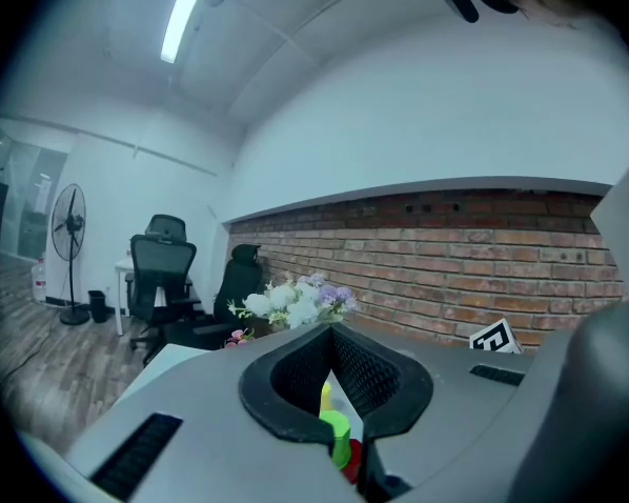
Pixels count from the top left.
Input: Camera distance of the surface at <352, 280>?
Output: Around 76.6 centimeters.
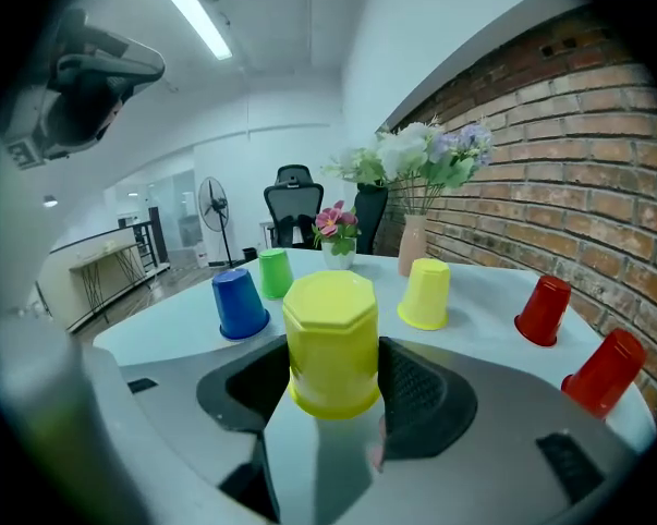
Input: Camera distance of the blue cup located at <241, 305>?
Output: Around 18.6 centimeters.
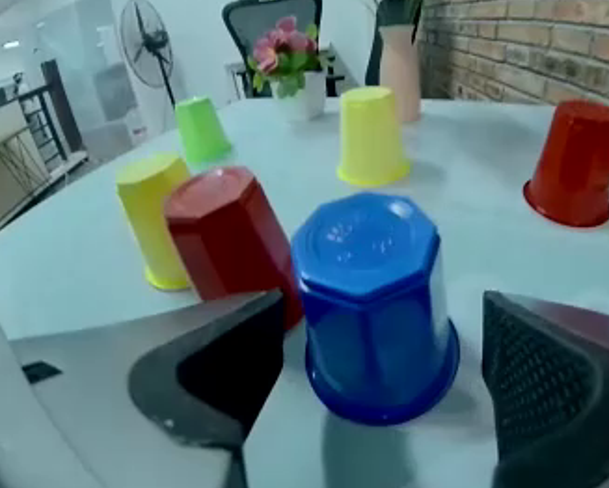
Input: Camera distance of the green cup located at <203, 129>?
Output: Around 35.1 centimeters.
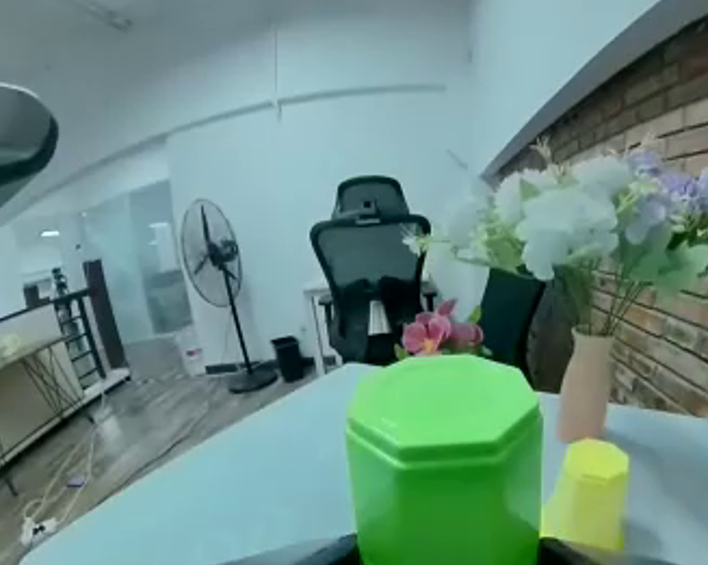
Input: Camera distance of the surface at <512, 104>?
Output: Around 133.9 centimeters.
